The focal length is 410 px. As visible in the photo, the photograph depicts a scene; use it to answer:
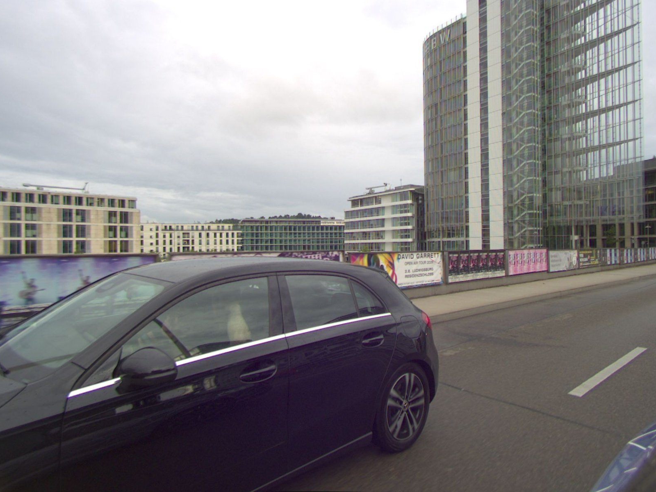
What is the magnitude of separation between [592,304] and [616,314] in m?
1.53

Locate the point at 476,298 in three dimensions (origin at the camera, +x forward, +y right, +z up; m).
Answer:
(10.33, 4.05, -1.27)

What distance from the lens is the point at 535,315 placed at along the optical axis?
8.65m

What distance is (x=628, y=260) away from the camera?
83.1 ft

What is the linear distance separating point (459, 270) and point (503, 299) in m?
1.99

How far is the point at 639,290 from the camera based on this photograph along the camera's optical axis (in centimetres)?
1327

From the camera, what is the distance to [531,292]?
11085 mm

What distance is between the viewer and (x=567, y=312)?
919 cm

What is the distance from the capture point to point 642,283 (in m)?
16.2

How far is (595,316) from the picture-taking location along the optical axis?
852cm

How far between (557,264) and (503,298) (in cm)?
878

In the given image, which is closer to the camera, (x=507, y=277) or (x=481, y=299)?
(x=481, y=299)

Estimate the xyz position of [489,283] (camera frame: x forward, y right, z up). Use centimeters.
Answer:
(1321, 561, -118)

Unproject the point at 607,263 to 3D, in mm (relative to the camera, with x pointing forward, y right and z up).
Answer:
(22229, 15858, -896)

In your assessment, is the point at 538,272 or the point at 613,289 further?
the point at 538,272

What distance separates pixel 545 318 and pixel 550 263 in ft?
31.7

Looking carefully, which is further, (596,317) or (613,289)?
(613,289)

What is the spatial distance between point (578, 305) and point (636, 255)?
22.1 m

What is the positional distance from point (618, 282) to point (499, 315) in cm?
1085

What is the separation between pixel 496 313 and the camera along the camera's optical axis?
347 inches

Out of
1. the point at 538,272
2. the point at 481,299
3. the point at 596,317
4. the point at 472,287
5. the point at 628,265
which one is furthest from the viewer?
the point at 628,265

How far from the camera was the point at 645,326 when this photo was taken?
755 centimetres

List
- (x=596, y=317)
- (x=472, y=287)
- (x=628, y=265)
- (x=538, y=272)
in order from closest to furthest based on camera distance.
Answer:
1. (x=596, y=317)
2. (x=472, y=287)
3. (x=538, y=272)
4. (x=628, y=265)
